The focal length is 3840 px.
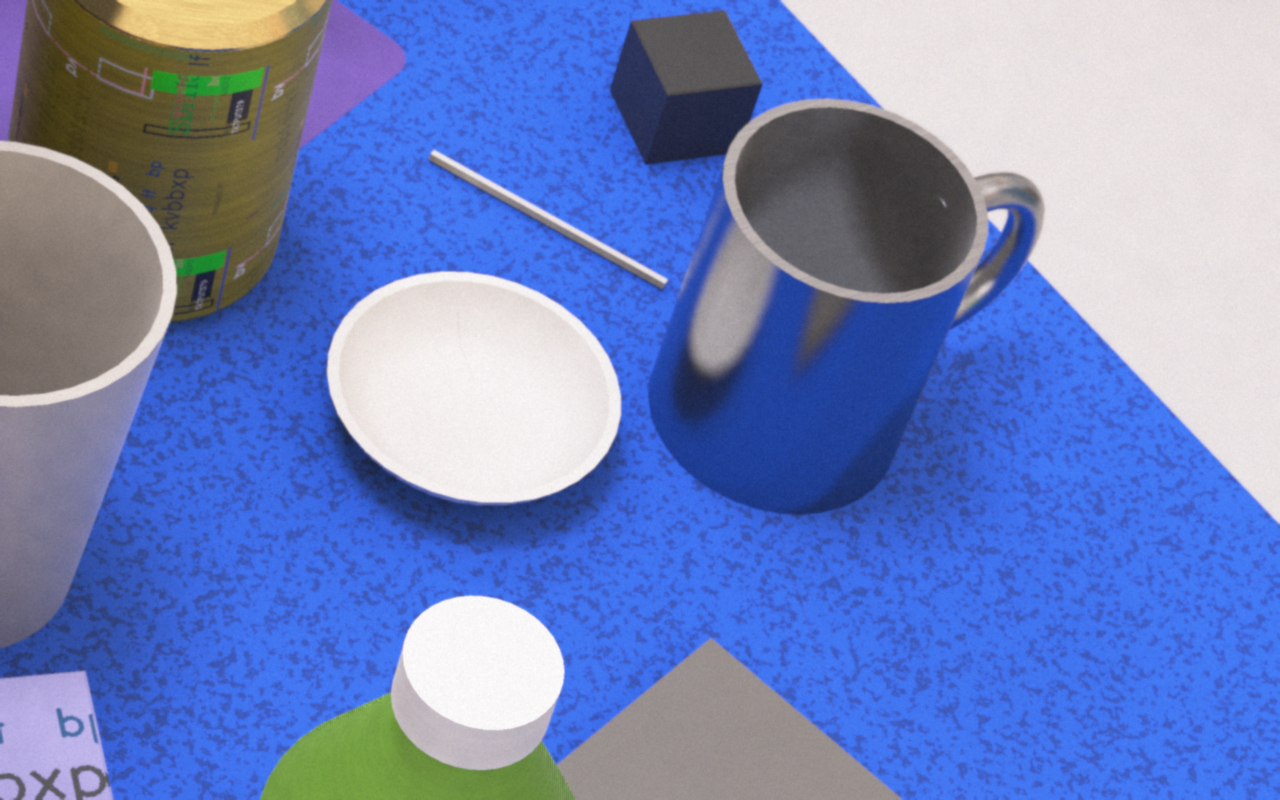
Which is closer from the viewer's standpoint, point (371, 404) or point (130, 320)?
point (130, 320)

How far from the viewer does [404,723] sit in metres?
0.70

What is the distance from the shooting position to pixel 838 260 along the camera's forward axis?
3.372 feet

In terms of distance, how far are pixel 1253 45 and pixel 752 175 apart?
1.36 metres

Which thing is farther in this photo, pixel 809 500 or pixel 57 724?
pixel 809 500

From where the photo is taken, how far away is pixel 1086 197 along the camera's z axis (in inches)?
86.02

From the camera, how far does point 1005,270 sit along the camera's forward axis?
1.03 metres

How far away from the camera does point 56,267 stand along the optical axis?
904 millimetres

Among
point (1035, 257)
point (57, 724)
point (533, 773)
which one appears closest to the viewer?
point (533, 773)

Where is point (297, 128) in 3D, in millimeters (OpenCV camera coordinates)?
(-87, -69, 974)

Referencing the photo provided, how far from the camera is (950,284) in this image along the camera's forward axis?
0.95m

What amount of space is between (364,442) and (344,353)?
0.03 meters

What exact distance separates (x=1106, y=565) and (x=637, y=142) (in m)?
0.18

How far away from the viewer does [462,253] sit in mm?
1042

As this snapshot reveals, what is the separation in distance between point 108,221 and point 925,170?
0.732ft

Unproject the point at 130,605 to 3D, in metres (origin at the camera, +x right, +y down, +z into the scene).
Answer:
(-0.125, 0.050, 0.943)

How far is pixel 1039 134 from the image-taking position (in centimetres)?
221.0
